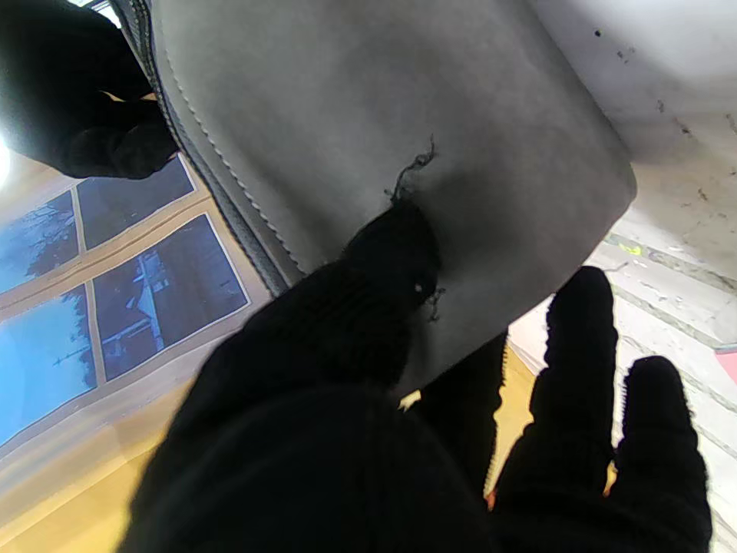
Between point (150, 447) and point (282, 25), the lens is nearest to point (282, 25).
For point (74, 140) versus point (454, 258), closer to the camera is point (454, 258).
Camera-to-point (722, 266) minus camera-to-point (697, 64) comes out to 35 mm.
